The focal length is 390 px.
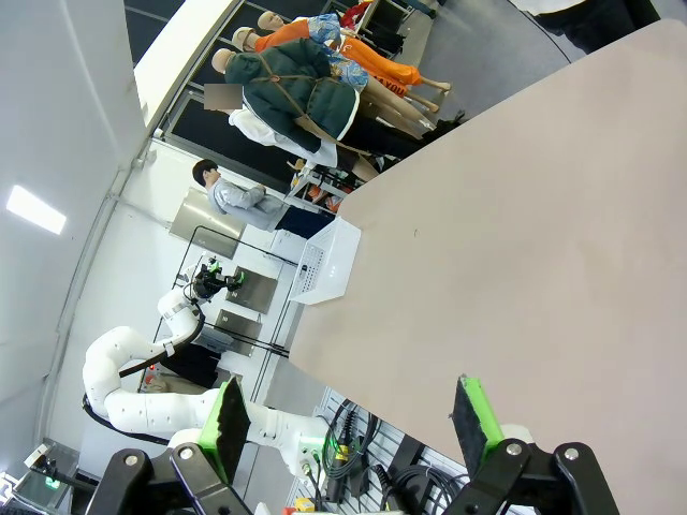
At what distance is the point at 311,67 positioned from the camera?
210.1 centimetres

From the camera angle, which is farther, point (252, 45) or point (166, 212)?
point (166, 212)

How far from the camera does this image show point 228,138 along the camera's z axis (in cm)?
412.3

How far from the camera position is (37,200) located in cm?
199.6

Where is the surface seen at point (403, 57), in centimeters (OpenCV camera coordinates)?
(78.0, -285.0, 463.0)

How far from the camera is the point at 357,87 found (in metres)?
2.335

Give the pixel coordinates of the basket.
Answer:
(327, 263)

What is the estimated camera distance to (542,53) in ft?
6.340

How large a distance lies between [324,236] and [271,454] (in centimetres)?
298.5

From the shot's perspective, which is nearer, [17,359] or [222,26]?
[17,359]

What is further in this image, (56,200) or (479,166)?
(56,200)

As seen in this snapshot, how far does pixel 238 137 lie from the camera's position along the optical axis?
416.4cm

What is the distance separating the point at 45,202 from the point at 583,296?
9.950 feet

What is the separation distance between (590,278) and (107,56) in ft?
9.632

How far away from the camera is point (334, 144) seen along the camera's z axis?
2.435m

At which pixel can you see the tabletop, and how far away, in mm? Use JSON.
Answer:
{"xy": [515, 215], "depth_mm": 509}

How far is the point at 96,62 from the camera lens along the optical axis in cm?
192.1

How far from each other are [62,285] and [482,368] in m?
3.930

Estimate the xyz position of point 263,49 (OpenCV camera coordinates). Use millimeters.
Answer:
(-491, -1330, 2051)
